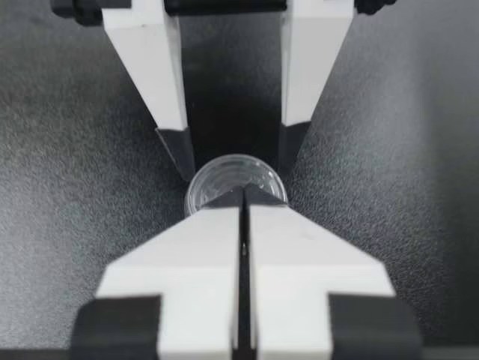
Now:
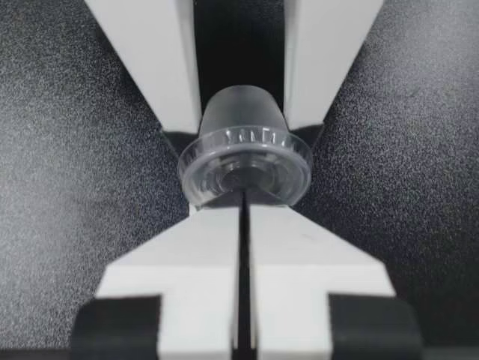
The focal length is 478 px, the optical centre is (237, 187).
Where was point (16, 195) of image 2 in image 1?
[49, 247]
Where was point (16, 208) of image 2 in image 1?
[48, 258]
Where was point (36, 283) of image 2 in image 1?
[61, 318]
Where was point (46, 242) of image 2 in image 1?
[70, 285]
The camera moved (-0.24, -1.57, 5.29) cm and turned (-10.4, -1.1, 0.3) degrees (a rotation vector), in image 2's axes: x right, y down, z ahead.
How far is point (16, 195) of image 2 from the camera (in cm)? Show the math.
Same point in image 1: (49, 247)
Lens distortion: small
With the camera's turn undone = (49, 247) rotated by (10.4, 1.1, -0.3) degrees = (61, 161)
Disparity in x = 61 - 16 = 45 px
Pixels from centre = 61 - 237 = -176 px
Depth = (focal length * move right - pixels from centre * move ahead) / disparity = (478 * (-0.24) - (-176) * 5.29) / 45 = (-114.72 - (-931.04)) / 45 = 816.32 / 45 = 18.1 cm
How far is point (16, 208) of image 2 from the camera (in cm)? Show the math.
Same point in image 1: (48, 258)
Lens distortion: small
With the camera's turn undone = (48, 258) rotated by (10.4, 1.1, -0.3) degrees = (61, 171)
Disparity in x = 61 - 16 = 45 px
Pixels from centre = 61 - 237 = -176 px
Depth = (focal length * move right - pixels from centre * move ahead) / disparity = (478 * (-0.24) - (-176) * 5.29) / 45 = (-114.72 - (-931.04)) / 45 = 816.32 / 45 = 18.1 cm
